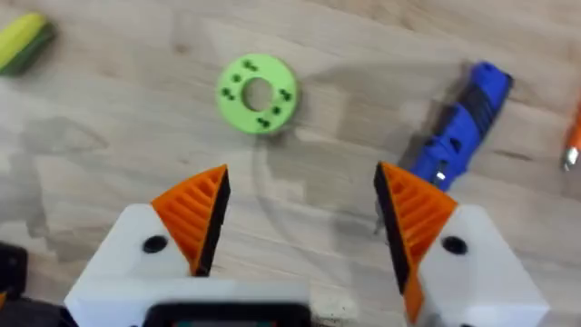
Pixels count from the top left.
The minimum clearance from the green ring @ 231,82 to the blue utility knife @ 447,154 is 14.3 centimetres.
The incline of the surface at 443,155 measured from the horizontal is 13°.
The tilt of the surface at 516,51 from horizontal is 0°.
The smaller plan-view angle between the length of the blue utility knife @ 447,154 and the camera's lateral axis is 62°.
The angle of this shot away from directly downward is 12°.
